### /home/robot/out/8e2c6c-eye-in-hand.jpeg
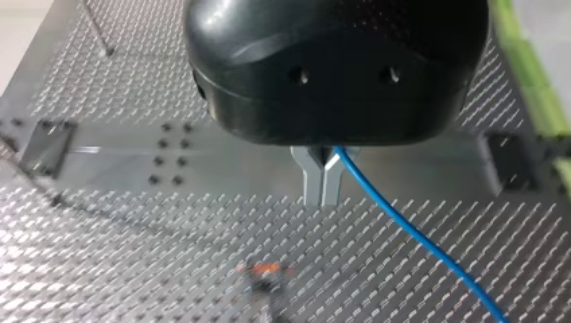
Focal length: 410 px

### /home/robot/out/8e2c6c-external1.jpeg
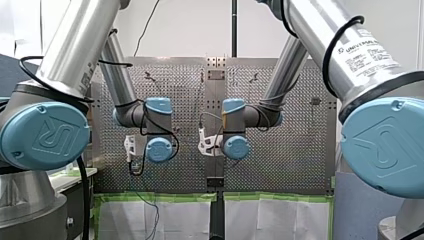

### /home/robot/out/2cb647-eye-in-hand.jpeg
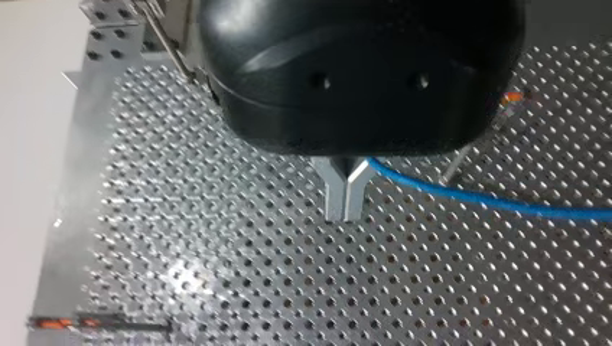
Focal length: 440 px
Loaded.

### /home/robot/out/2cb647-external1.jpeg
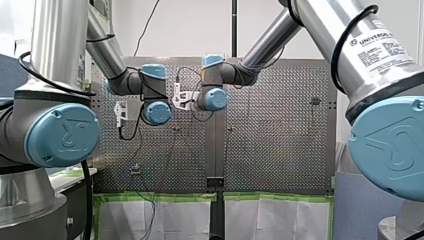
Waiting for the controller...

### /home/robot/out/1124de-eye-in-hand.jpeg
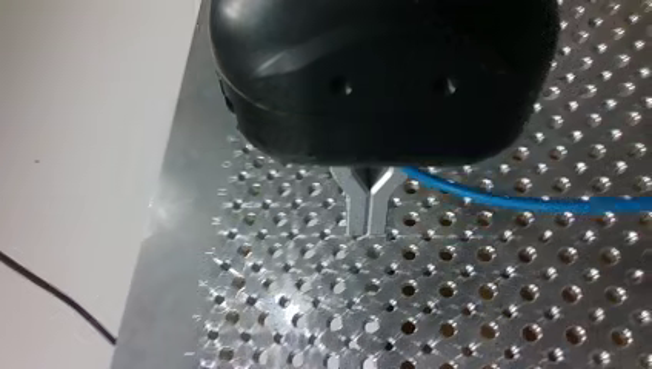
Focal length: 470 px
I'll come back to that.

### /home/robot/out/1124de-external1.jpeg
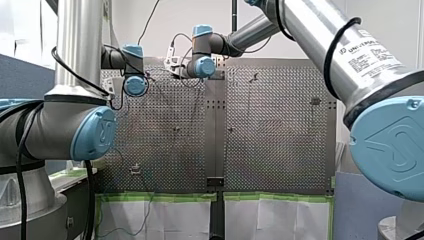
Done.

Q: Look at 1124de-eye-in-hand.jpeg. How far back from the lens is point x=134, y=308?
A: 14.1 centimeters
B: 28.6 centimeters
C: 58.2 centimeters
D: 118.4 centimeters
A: B
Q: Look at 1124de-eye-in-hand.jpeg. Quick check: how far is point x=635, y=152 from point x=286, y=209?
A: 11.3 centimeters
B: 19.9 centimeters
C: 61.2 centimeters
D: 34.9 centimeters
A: B
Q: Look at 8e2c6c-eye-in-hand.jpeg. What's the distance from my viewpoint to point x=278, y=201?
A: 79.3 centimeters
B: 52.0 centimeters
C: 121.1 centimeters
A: B
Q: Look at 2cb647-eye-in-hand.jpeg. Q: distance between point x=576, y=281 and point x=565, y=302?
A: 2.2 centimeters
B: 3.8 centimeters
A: A
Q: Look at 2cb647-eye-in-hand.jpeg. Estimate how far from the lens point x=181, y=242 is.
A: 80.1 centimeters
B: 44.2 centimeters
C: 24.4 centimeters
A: B
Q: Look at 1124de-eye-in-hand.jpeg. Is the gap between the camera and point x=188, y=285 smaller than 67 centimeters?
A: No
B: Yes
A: B
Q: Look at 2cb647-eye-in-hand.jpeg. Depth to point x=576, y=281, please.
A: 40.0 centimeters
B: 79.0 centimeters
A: A
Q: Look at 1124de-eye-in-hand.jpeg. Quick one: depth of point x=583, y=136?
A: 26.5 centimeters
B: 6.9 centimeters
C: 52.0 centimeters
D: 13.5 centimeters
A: A
